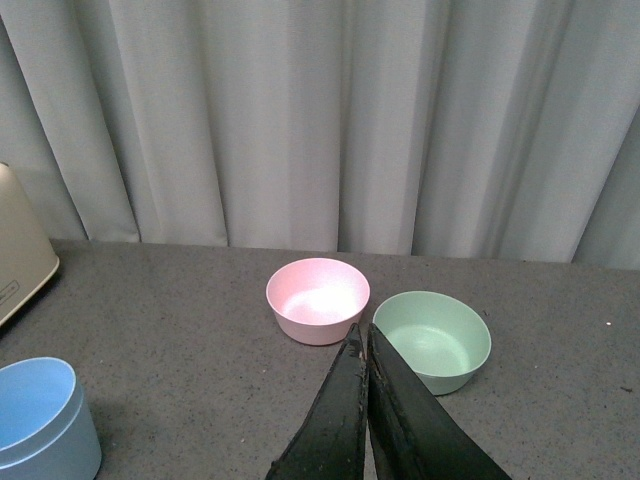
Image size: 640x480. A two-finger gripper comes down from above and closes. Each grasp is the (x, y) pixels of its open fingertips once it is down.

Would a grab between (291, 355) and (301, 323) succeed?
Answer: Yes

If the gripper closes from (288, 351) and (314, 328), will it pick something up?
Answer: Yes

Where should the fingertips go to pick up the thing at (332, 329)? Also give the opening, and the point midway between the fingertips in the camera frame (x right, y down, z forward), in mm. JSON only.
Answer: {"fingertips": [[280, 355], [300, 318]], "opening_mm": 60, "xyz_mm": [-33, 101, 442]}

